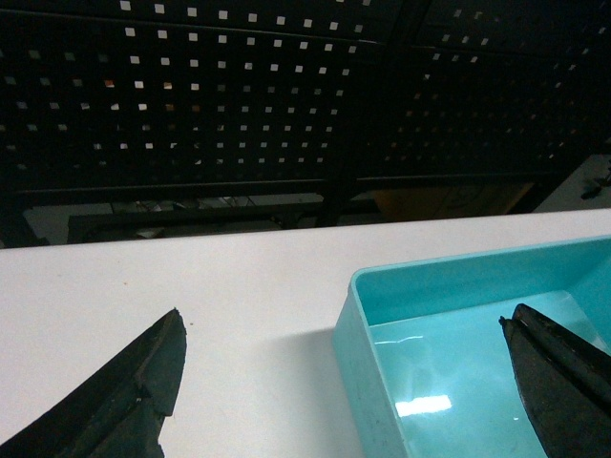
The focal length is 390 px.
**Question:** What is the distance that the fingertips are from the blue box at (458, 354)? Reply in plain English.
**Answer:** 0.308 m, roughly.

